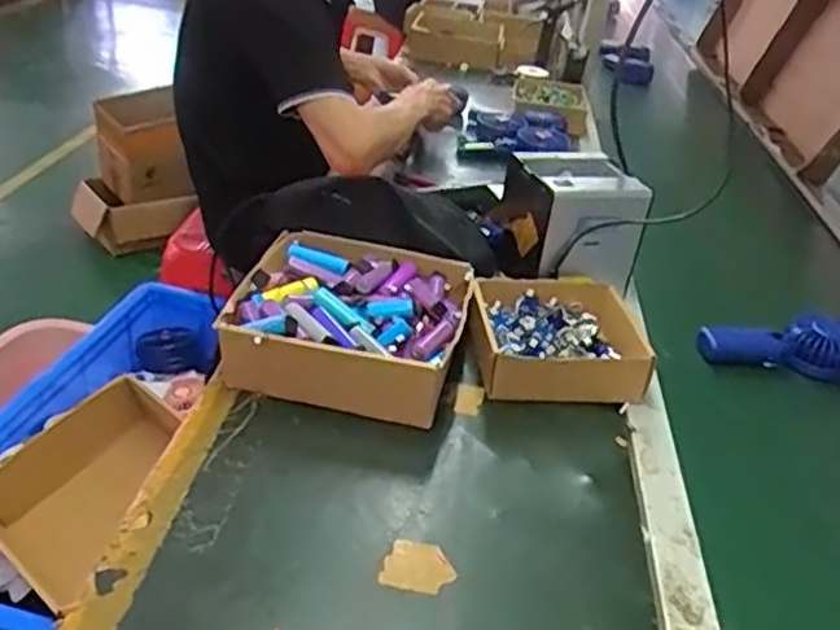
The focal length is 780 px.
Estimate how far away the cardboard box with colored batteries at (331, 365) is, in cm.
77.1
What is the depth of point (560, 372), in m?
0.783
